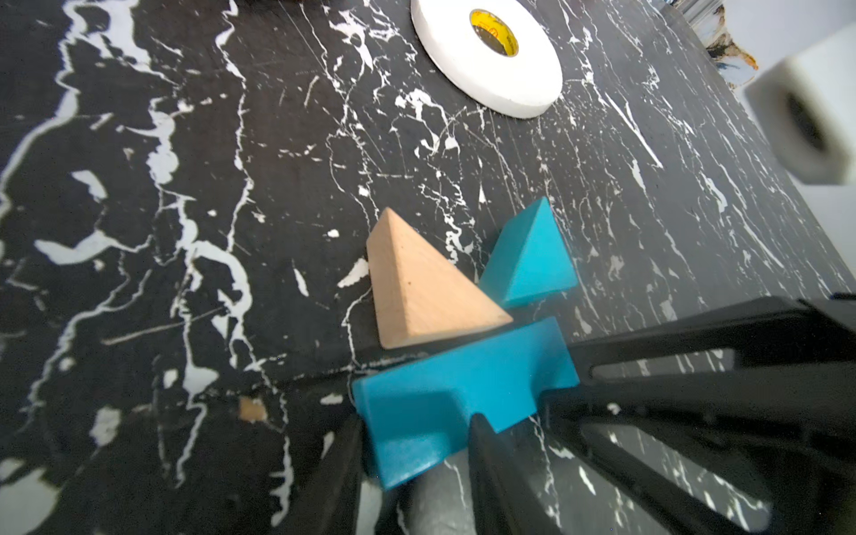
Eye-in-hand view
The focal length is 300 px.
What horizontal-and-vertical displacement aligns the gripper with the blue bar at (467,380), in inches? 0.6 in right, then 0.6 in up
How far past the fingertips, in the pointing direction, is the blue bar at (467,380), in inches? 0.2 in
